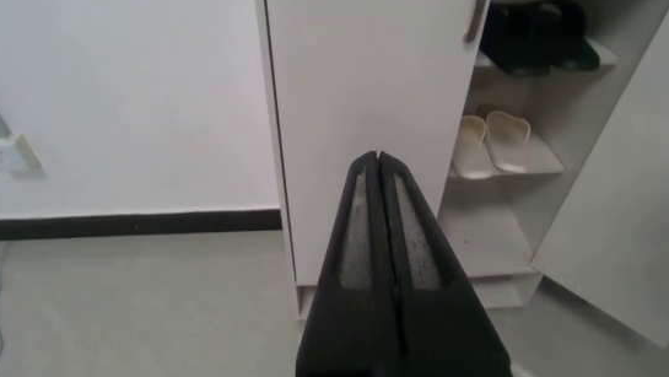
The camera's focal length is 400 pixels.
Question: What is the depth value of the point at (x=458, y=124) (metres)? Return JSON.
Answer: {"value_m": 0.505}

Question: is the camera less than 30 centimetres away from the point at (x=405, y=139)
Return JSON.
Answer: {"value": false}

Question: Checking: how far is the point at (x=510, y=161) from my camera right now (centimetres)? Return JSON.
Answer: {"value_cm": 65.1}

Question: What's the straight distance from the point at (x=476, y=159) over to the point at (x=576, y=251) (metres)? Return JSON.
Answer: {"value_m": 0.233}

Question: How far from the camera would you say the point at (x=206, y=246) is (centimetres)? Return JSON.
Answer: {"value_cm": 93.7}

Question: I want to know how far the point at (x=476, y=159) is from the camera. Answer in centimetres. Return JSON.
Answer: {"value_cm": 65.7}

